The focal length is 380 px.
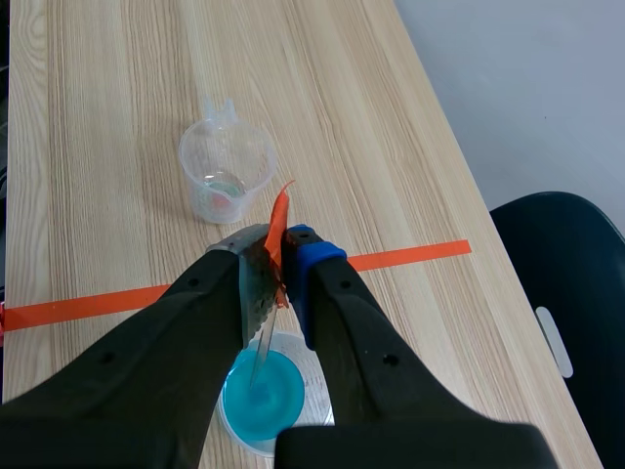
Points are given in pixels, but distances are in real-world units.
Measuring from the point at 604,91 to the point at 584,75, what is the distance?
0.055m

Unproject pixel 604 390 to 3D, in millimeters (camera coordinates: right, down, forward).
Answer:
(393, 216, 516)

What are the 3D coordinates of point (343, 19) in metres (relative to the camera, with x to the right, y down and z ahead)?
(0.043, -0.367, 0.653)

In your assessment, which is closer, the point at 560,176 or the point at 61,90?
the point at 61,90

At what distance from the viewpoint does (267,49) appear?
568mm

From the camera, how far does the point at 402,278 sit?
0.482 m

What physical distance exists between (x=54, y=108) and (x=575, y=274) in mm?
716

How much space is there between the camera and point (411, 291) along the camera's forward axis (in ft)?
1.569

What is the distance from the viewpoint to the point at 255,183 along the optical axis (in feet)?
1.527

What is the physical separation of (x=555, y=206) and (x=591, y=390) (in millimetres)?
265

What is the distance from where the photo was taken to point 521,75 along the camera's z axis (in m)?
0.858

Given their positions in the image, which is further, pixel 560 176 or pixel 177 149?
pixel 560 176

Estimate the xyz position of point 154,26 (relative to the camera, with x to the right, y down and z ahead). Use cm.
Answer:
(-22.5, -28.3, 51.9)

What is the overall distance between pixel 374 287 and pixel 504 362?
0.639 ft

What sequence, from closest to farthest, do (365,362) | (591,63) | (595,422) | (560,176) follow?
(365,362) → (595,422) → (591,63) → (560,176)

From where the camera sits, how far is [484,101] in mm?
942

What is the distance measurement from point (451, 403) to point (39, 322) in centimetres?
39.6

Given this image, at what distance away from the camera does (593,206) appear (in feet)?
1.805

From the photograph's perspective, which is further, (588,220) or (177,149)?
(588,220)

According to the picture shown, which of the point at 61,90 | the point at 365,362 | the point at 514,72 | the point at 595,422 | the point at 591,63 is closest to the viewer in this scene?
the point at 365,362

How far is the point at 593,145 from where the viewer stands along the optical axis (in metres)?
0.902

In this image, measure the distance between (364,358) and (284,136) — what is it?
47.5 cm

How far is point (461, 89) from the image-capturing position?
942 mm
